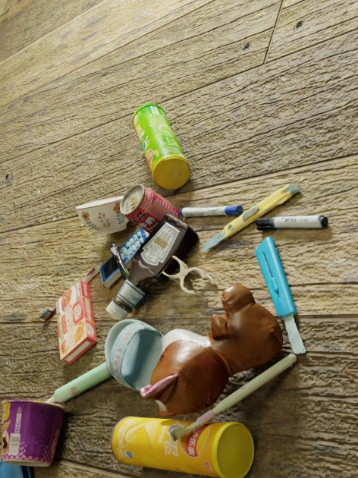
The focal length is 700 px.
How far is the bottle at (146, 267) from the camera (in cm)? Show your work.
Opposite edges: (185, 223), (112, 317)
True size across the line of sight ≈ 19.9 cm
Size in the image = √((185 - 112)² + (317 - 223)²) = 119 px
Depth = focal length × true size / size in the image = 700 × 19.9 / 119 = 117.1 cm
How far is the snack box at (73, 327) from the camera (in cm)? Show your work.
Opposite edges: (72, 285), (79, 357)
True size across the line of sight ≈ 13.5 cm
Size in the image = √((79 - 72)² + (357 - 285)²) = 72 px
Depth = focal length × true size / size in the image = 700 × 13.5 / 72 = 131.2 cm
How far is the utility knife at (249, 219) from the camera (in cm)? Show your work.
Opposite edges: (200, 249), (298, 186)
True size across the line of sight ≈ 18.2 cm
Size in the image = √((298 - 200)² + (249 - 186)²) = 117 px
Depth = focal length × true size / size in the image = 700 × 18.2 / 117 = 108.9 cm
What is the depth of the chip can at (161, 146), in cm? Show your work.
Opposite edges: (146, 104), (177, 188)
True size across the line of sight ≈ 17.1 cm
Size in the image = √((177 - 146)² + (188 - 104)²) = 90 px
Depth = focal length × true size / size in the image = 700 × 17.1 / 90 = 133.0 cm
